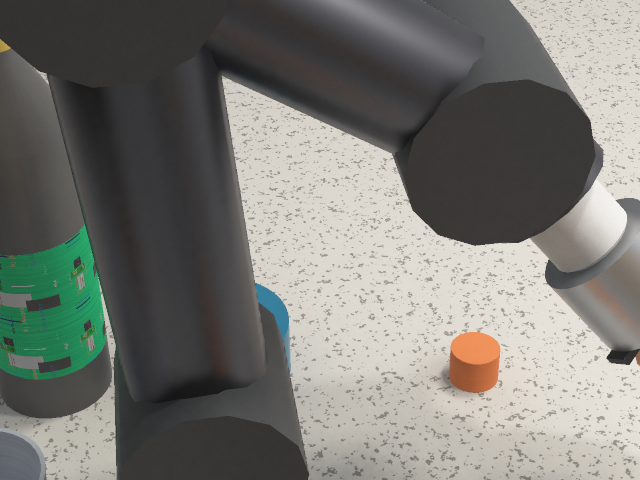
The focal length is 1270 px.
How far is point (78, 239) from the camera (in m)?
0.899
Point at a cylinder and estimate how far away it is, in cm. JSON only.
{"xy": [474, 362], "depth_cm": 96.5}
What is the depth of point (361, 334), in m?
1.040
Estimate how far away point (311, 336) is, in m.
1.039
